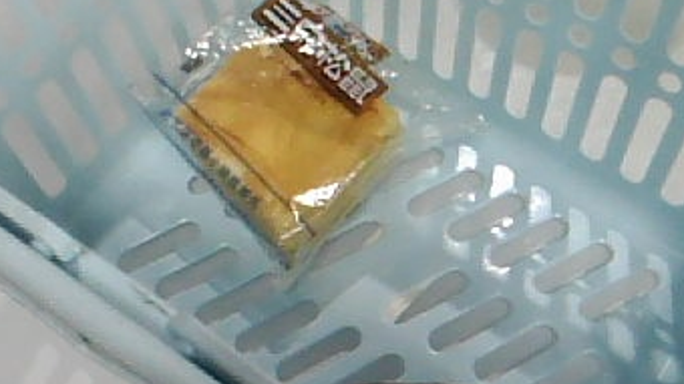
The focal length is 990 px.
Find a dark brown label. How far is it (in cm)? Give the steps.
Location: (334, 51)
Edge pixels: (304, 66), (346, 22)
Apparent size = √((346 - 304)² + (66 - 22)²) = 61 px
Real size ≈ 2.5 cm
Distance = focal length · real size / apparent size = 990 · 2.5 / 61 = 40.6 cm
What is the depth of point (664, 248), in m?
0.425
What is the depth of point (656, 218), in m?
0.423
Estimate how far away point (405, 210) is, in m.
0.441
